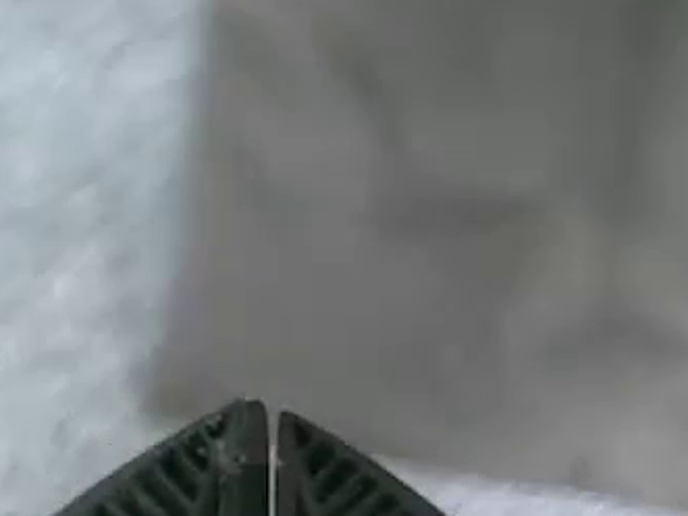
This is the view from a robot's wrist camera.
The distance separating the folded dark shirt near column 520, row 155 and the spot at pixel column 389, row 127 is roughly 3.1cm.
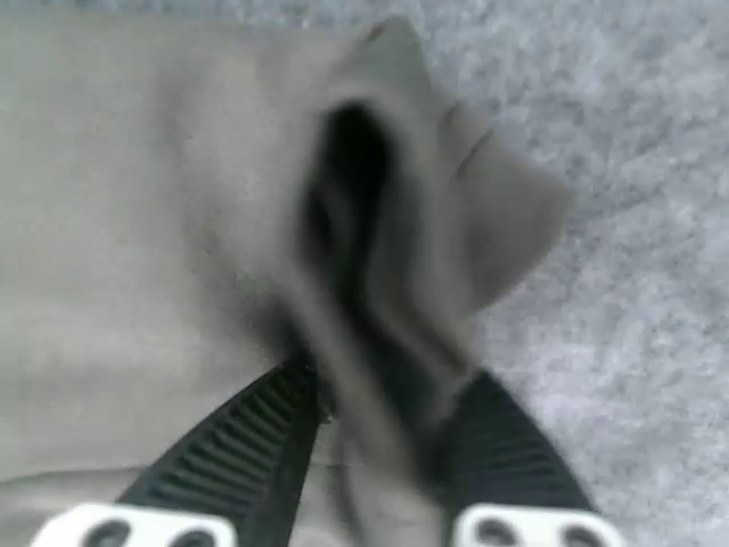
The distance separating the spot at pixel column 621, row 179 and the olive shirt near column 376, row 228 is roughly 5.1cm.
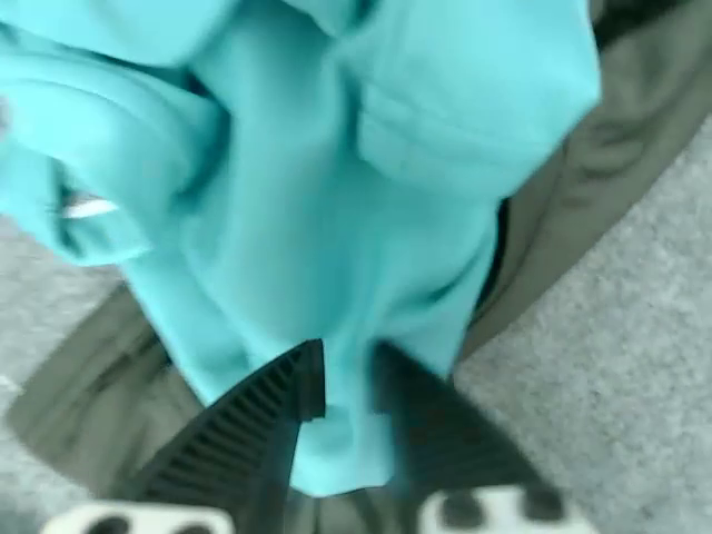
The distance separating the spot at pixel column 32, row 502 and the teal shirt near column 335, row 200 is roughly 19.5cm.
